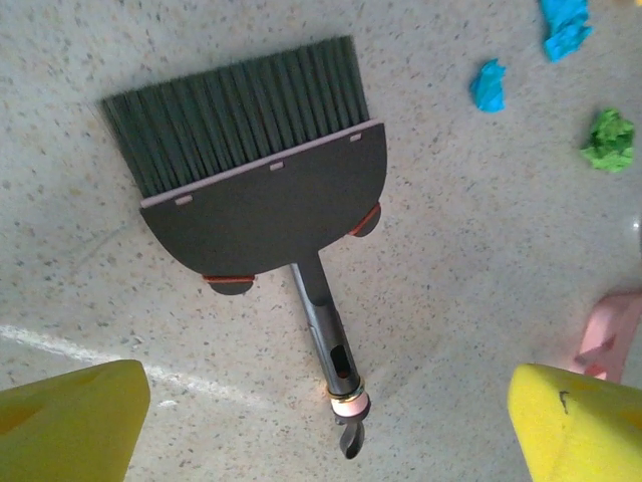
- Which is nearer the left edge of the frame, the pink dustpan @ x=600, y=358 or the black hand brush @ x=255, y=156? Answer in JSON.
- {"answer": "the black hand brush"}
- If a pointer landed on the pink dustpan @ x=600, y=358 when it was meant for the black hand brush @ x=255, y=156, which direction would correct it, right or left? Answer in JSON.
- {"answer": "left"}
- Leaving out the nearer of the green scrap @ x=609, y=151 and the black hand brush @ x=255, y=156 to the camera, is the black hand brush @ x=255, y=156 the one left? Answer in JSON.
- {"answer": "no"}
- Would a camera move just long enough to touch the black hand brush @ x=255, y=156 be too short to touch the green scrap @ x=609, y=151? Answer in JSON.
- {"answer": "yes"}
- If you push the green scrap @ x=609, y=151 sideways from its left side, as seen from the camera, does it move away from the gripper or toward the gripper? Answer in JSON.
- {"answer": "away from the gripper"}
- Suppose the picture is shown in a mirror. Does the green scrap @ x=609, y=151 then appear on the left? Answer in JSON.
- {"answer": "yes"}
